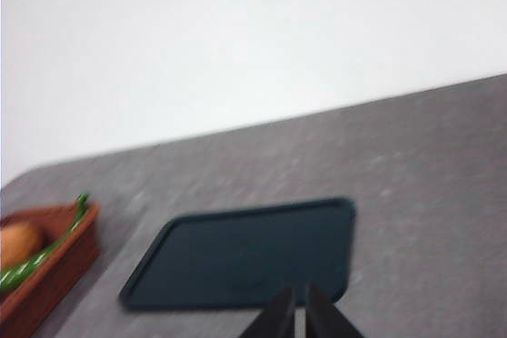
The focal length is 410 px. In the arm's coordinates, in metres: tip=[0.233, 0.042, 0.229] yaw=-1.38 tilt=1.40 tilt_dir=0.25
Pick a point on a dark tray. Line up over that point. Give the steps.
Dark tray: pixel (241, 256)
Where the gripper would land: below the image
Gap right in the image: about -0.132 m
Gap up in the image: about 0.279 m
Image right, in the arm's axes = (cos(yaw), sin(yaw)) = (cos(-1.38), sin(-1.38)) = (0.190, -0.982)
Image up, in the arm's axes = (-sin(yaw), cos(yaw)) = (0.982, 0.190)
Move = gap right * image right + gap up * image up = -0.132 * (0.190, -0.982) + 0.279 * (0.982, 0.190) = (0.249, 0.183) m
Target = tip + move = (0.233, 0.042) + (0.249, 0.183) = (0.482, 0.225) m
Distance to move = sqrt(0.249^2 + 0.183^2) = 0.309 m
Lined up before moving (within 0.02 m)? 0.309 >= 0.02, so no
